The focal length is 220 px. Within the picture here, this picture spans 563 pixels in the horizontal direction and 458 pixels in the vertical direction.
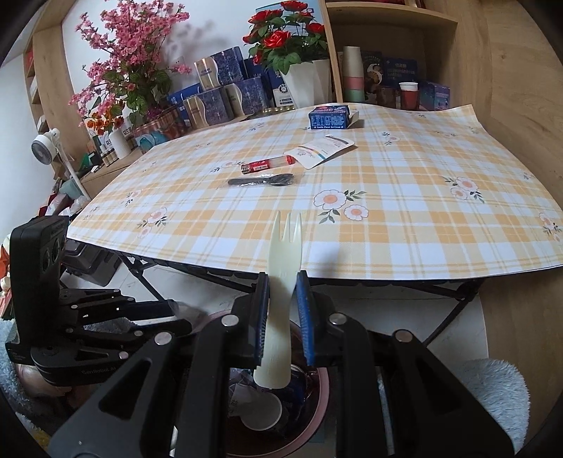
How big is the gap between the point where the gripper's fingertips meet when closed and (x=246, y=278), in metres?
0.09

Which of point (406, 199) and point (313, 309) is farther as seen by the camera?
point (406, 199)

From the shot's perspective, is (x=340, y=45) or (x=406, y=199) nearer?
(x=406, y=199)

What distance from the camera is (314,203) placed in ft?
0.83

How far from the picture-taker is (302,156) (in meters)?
0.33

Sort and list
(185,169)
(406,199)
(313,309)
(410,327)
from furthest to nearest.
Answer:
(410,327)
(185,169)
(406,199)
(313,309)

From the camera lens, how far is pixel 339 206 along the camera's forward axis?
240 mm

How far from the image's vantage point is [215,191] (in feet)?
1.06

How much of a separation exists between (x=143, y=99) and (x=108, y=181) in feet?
1.93

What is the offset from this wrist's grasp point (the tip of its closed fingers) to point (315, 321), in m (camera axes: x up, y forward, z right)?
(0.000, -0.053, 0.011)

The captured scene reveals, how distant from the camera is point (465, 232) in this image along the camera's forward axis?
0.17 metres

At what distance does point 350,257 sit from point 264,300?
11.7 cm

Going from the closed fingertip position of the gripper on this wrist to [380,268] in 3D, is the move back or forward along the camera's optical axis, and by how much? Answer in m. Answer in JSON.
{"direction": "forward", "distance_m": 0.040}

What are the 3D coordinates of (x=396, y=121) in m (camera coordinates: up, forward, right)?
(0.256, 0.430, 0.278)

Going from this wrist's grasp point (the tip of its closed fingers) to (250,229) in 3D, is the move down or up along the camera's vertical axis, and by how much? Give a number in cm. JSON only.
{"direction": "up", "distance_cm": 3.2}

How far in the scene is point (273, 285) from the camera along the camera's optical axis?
132mm

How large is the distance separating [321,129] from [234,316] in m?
0.46

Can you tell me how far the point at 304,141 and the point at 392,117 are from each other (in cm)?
26.2

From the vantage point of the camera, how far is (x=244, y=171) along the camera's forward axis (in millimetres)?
343

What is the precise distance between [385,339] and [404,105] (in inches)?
28.84

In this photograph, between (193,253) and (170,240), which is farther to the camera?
(170,240)

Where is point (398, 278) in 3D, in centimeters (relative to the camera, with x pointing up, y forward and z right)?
(-4.3, 15.7, 9.6)

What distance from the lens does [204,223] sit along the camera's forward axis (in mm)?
266

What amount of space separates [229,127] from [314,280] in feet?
2.04

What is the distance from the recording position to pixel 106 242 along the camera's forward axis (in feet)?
0.96

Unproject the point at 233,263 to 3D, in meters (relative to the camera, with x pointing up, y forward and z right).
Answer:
(-0.037, 0.208, -0.048)

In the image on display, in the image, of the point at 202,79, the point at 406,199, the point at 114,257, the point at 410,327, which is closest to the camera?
the point at 406,199
